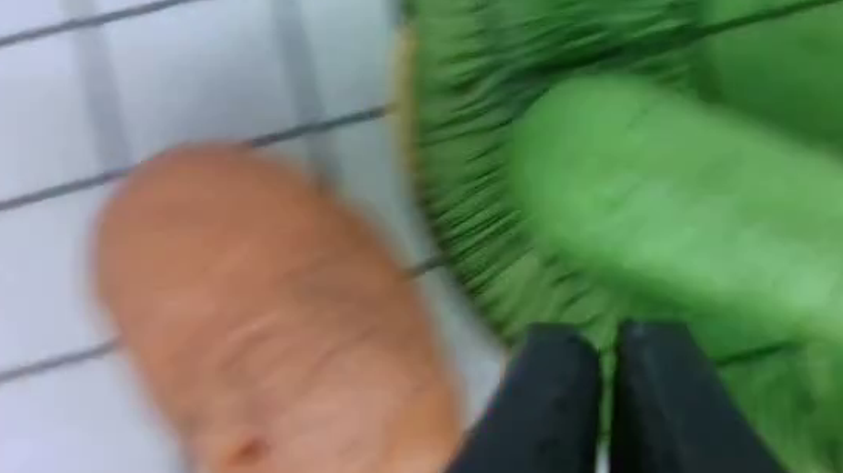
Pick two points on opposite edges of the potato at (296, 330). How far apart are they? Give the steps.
Actual size ~ 5.3 cm
Edges: (167, 420), (395, 263)
Size in the image = sqrt((395 - 167)**2 + (420 - 263)**2) = 277 px
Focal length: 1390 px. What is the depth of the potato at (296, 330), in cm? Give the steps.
Distance from the camera = focal length * actual size / size in the image = 1390 * 5.3 / 277 = 26.6 cm
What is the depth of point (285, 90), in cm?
34.0
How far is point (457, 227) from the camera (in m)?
0.303
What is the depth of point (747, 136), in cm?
29.5
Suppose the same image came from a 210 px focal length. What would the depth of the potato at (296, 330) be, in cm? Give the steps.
Distance from the camera = focal length * actual size / size in the image = 210 * 5.3 / 277 = 4.0 cm
